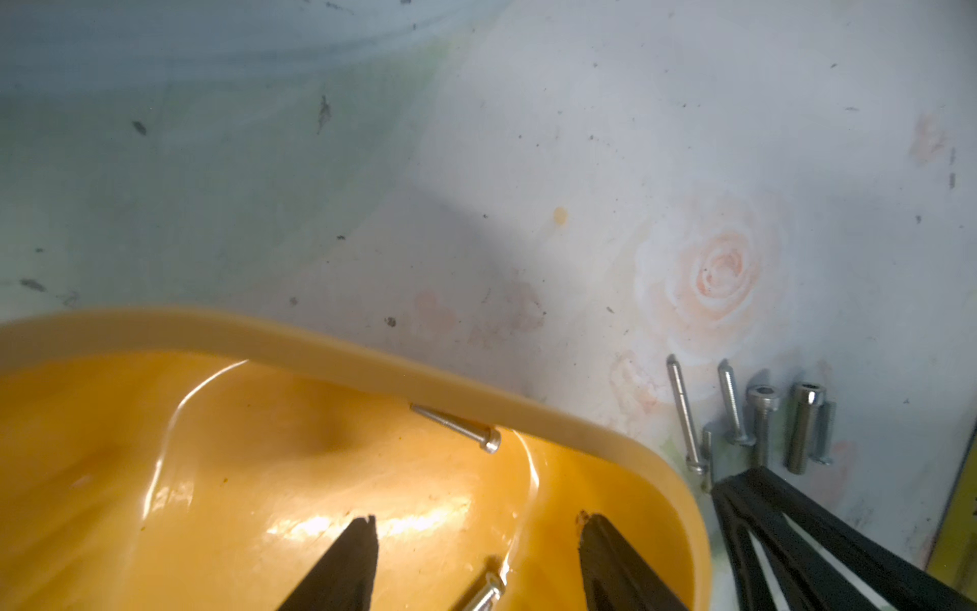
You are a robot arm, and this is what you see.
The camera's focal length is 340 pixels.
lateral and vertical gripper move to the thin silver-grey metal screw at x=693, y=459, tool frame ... right: 10.7cm / down: 4.3cm
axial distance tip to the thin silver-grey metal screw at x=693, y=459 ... 6.1cm
